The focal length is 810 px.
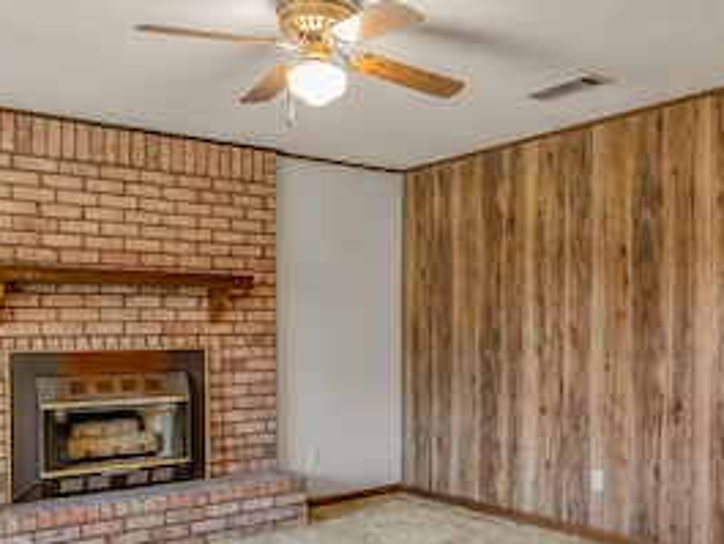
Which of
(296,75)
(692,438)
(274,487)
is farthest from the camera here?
(274,487)

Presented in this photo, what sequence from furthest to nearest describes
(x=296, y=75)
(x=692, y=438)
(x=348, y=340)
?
(x=348, y=340), (x=692, y=438), (x=296, y=75)

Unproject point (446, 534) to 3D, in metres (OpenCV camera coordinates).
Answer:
(0.51, 1.55, 4.65)

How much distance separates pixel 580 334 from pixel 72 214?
2953 mm

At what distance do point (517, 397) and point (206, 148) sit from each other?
97.4 inches

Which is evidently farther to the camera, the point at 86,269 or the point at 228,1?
the point at 86,269

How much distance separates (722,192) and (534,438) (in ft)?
6.05

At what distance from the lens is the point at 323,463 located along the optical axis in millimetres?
5501

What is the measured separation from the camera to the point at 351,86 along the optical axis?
403 centimetres

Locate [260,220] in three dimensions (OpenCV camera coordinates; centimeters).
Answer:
(-64, -32, 535)

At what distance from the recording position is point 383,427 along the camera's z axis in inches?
229

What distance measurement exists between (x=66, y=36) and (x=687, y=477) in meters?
3.51

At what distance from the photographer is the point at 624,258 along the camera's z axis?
14.6ft

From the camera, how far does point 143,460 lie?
4687mm

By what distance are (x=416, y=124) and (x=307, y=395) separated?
1958 millimetres

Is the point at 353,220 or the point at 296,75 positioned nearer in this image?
the point at 296,75

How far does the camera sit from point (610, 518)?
4401 millimetres

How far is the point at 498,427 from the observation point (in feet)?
16.9

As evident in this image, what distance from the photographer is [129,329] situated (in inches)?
188

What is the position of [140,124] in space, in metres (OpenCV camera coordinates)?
(-1.24, -0.82, 4.81)

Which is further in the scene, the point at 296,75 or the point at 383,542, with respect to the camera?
the point at 383,542

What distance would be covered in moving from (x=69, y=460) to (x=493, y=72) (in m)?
3.01

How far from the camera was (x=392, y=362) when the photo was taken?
5.92 metres
